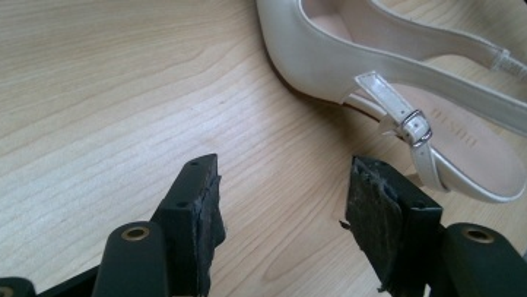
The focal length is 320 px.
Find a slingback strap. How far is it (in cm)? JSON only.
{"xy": [406, 123], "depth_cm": 14.2}
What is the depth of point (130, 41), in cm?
17.7
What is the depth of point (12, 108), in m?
0.143
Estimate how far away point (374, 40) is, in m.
0.215
